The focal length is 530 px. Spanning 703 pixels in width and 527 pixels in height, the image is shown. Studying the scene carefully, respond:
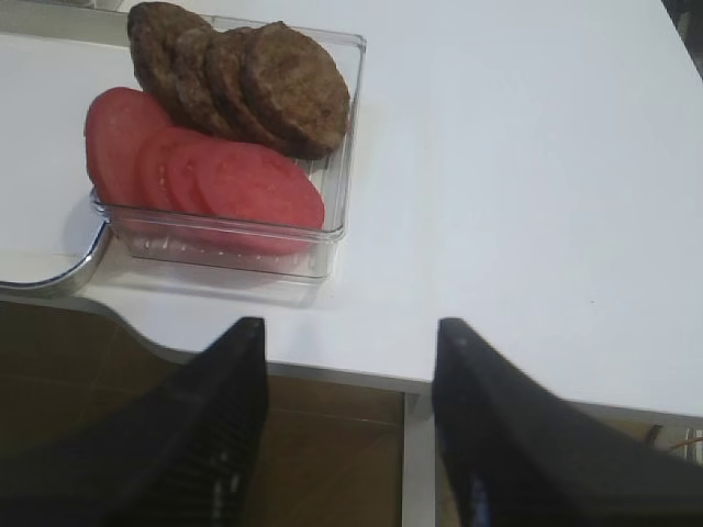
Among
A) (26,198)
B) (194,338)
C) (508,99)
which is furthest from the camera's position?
(508,99)

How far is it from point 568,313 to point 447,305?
0.07 m

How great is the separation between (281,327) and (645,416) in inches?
8.08

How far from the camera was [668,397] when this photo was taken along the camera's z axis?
11.66 inches

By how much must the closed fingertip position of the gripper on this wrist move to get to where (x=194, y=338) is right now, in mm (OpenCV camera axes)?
(-86, 24, 168)

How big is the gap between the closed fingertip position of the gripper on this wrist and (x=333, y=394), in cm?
101.1

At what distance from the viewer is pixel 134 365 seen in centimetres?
110.6

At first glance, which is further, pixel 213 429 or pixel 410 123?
pixel 410 123

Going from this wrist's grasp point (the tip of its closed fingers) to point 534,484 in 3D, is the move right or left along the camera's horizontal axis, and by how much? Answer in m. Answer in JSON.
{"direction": "right", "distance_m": 0.022}

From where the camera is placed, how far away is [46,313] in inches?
46.04

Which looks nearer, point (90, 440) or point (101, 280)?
point (90, 440)

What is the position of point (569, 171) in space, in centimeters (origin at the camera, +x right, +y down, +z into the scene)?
(15.8, -5.5, 39.7)

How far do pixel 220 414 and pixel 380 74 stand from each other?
1.329 feet

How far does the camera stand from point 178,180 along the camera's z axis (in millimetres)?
294

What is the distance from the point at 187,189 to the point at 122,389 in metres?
0.92

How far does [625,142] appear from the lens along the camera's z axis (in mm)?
421

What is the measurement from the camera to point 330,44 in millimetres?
411

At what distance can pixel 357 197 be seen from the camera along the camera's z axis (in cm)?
36.3

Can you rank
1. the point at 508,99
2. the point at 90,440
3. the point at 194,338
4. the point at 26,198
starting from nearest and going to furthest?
the point at 90,440, the point at 194,338, the point at 26,198, the point at 508,99

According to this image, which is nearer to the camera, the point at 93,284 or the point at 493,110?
the point at 93,284

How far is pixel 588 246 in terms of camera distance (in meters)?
0.35

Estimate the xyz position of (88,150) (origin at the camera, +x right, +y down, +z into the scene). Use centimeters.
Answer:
(-14.3, -5.2, 29.1)

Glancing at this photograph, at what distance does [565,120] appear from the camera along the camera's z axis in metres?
0.43

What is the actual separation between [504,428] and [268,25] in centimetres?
32.9

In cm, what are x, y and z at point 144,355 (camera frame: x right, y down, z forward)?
(-43.5, 22.4, 111.7)

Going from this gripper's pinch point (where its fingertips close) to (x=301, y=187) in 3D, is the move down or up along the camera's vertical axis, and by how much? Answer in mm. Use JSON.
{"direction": "up", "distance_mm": 61}

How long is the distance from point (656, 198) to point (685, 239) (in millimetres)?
38
